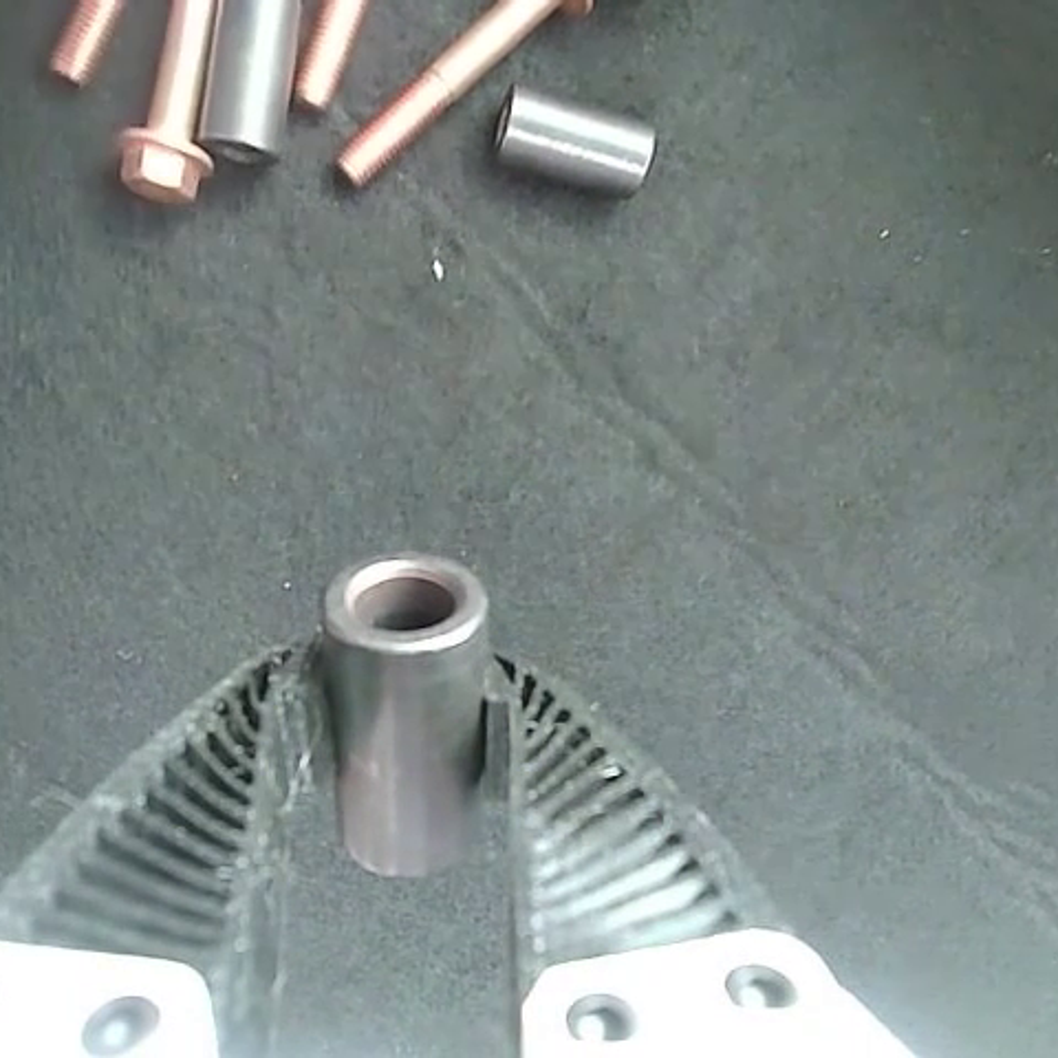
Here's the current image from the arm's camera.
(1) Can I get the width of the grey metal sleeve at 406,750, in mm? Return JSON.
Solution: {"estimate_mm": 19}
(2) For the grey metal sleeve at 406,750 and the black worktop at 785,441, whose distance to the camera is larger? Return JSON.
Solution: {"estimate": "black worktop"}
(3) Actual length of the grey metal sleeve at 406,750, please. (Unit: mm) Return JSON.
Solution: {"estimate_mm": 41}
(4) Measure the straight-line distance from the black worktop at 785,441 to the grey metal sleeve at 406,750. (Unit: mm) Return JSON.
Solution: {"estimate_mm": 187}
